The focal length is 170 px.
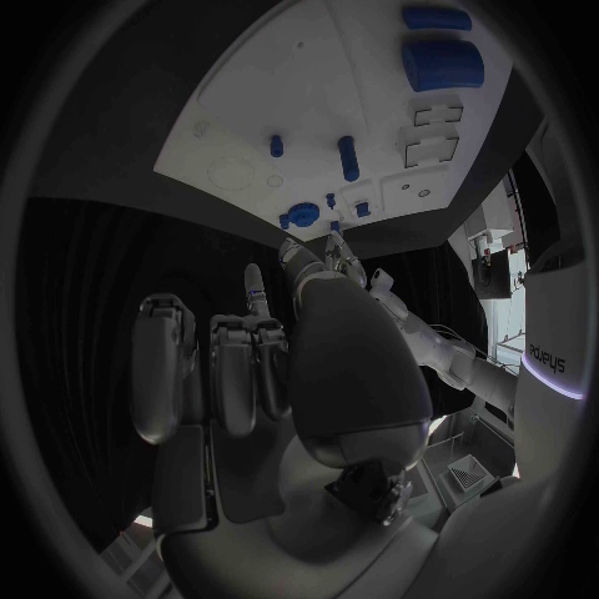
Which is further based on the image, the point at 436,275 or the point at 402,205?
the point at 436,275

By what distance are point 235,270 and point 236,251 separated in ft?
0.259

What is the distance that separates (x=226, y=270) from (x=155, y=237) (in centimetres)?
39.0

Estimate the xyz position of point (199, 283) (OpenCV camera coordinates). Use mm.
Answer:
(-445, -55, 699)

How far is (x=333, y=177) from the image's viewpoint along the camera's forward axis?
219 mm

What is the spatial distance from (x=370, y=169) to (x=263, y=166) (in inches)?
5.82

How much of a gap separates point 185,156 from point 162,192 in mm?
83

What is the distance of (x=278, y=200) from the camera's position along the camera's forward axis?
0.872 feet

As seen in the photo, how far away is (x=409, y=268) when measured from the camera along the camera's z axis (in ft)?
3.821

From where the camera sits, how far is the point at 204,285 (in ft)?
2.332

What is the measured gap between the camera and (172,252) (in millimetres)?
650

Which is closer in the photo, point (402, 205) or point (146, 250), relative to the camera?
point (402, 205)

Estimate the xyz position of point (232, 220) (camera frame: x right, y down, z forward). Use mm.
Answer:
(-129, -129, 316)

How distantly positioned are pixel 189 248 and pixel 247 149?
706 millimetres

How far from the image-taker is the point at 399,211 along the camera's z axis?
30.8 cm

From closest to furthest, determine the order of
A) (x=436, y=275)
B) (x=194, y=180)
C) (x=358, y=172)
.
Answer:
(x=358, y=172), (x=194, y=180), (x=436, y=275)

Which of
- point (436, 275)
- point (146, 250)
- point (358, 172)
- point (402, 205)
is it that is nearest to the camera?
point (358, 172)

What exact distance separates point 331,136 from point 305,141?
0.027m

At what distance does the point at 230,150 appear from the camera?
0.153 metres

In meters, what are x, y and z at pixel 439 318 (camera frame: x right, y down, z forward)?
(1.192, 0.133, 1.077)

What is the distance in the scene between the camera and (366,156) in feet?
0.580

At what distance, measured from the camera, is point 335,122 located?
0.121 m

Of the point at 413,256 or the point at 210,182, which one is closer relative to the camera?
the point at 210,182
